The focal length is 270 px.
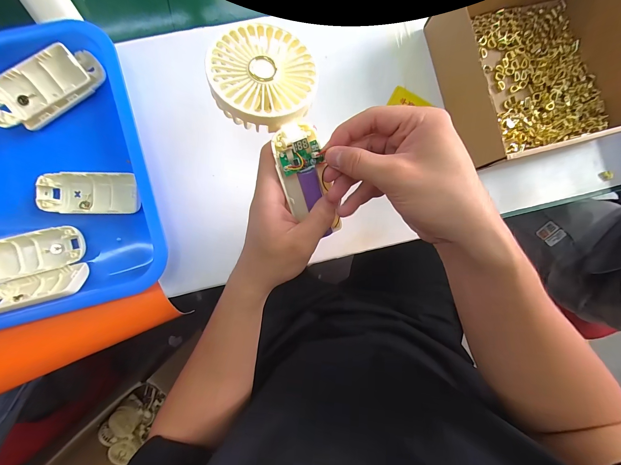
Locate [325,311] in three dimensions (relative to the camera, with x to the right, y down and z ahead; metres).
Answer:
(0.026, 0.133, 0.453)

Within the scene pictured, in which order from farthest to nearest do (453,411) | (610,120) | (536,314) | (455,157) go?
(610,120) > (453,411) > (536,314) > (455,157)

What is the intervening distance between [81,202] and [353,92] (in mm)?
355

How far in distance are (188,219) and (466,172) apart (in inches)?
11.76

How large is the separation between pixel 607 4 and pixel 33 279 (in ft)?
2.413

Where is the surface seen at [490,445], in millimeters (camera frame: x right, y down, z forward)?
(139, 165, 208)

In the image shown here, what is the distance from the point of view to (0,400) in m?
0.484

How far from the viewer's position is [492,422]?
0.232 m

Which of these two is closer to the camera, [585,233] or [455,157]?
[455,157]

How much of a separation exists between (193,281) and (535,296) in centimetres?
33.6

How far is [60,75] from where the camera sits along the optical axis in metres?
0.303

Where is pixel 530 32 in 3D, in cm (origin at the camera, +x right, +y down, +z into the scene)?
(28.8, -26.2, 35.1)

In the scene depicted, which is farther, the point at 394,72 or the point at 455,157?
the point at 394,72

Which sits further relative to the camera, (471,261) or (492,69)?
(492,69)

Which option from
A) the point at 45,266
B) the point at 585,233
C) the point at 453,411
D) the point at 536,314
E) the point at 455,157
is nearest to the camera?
the point at 455,157

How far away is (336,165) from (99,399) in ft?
3.425

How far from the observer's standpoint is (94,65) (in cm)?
30.8

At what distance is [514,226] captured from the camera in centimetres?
58.5

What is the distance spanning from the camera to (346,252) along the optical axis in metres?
0.338

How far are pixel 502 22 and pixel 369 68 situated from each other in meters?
0.184

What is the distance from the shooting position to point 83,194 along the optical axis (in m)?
0.311

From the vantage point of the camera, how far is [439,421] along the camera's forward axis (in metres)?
0.242

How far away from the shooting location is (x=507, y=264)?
0.610 ft
